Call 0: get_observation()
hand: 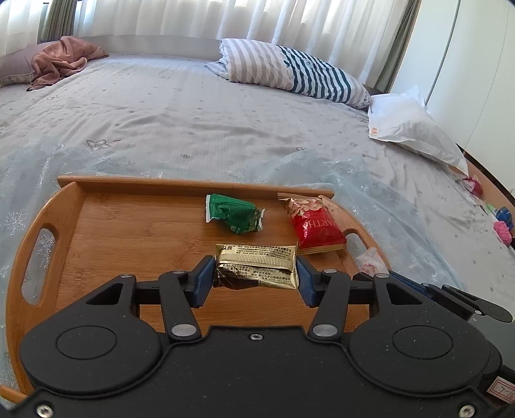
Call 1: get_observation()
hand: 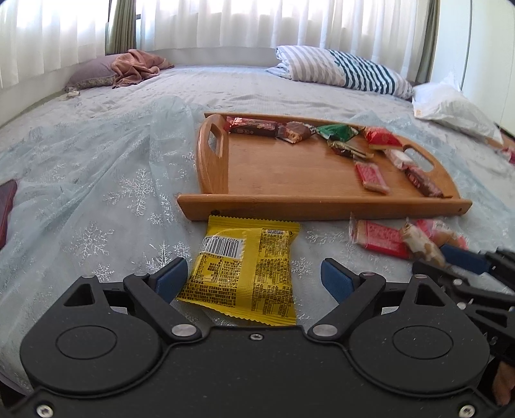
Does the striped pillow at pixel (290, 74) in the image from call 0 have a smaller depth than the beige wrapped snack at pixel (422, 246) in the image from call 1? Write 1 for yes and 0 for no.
0
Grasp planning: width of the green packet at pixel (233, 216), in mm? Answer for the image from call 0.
roughly 35 millimetres
